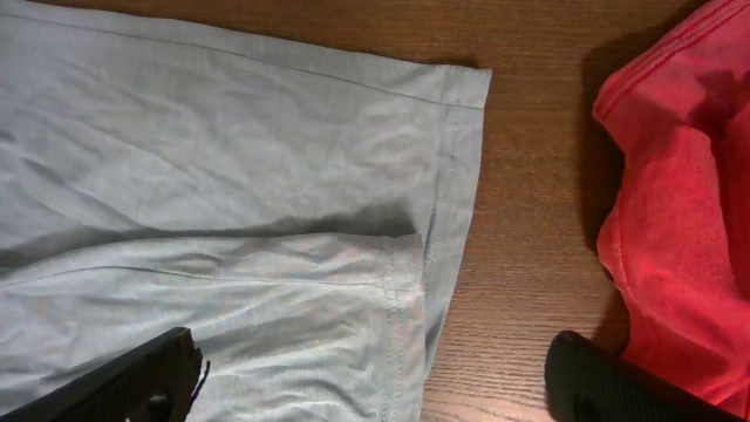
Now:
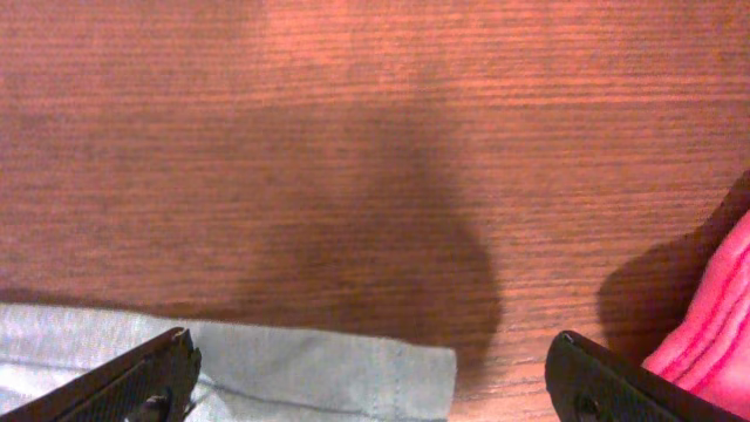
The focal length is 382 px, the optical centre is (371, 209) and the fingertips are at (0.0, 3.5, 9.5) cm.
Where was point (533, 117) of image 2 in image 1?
out of view
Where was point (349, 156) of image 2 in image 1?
out of view
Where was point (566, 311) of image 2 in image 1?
[561, 67]
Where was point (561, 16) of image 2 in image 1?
out of view
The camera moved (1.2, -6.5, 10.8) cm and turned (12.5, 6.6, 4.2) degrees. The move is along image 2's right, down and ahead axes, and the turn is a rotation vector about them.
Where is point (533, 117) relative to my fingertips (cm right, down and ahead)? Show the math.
In image 1: out of view, so can't triangulate
Depth ≈ 12.5 cm
Right of the camera = (x - centre x) · depth / focal length = (533 - 371) · 12.5 / 382 = 5.3 cm
Down from the camera = (y - centre y) · depth / focal length = (117 - 209) · 12.5 / 382 = -3.0 cm
Offset = (right, down, depth) - fingertips = (5.3, -3.0, 12.5) - (0.0, 3.5, 9.5) = (5.3, -6.5, 3.0) cm
Would the fingertips close on that exact spot? no
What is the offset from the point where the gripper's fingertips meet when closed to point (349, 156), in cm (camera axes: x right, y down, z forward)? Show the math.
In image 1: out of view, so can't triangulate
Depth ≈ 11.7 cm
Right of the camera = (x - centre x) · depth / focal length = (349 - 371) · 11.7 / 382 = -0.7 cm
Down from the camera = (y - centre y) · depth / focal length = (156 - 209) · 11.7 / 382 = -1.6 cm
Offset = (right, down, depth) - fingertips = (-0.7, -1.6, 11.7) - (0.0, 3.5, 9.5) = (-0.7, -5.1, 2.2) cm
Would the fingertips close on that exact spot? no
